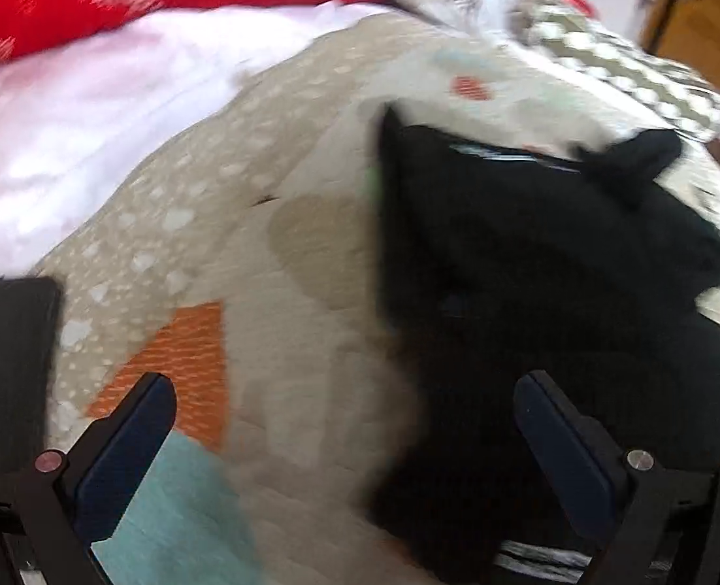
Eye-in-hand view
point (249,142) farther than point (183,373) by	0.107 metres
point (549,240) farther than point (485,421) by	0.077 metres
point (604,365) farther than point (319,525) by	0.037 metres
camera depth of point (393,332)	0.204 metres
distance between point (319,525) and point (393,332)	0.102 metres
